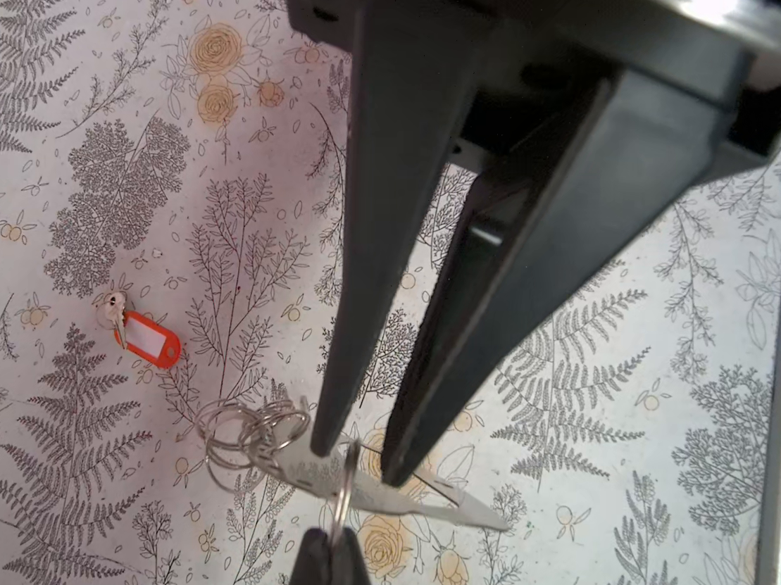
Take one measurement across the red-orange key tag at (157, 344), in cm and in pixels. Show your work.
Real span ≈ 4.3 cm
Edge pixels: (123, 325), (178, 357)
Apparent span = √((178 - 123)² + (357 - 325)²) = 64 px
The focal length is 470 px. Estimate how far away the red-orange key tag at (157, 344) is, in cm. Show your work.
Distance = focal length · real span / apparent span = 470 · 4.3 / 64 = 31.6 cm
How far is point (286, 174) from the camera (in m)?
0.31
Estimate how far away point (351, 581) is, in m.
0.08
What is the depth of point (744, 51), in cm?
7.1
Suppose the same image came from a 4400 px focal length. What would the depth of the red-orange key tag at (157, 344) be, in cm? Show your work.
Distance = focal length · real span / apparent span = 4400 · 4.3 / 64 = 295.6 cm
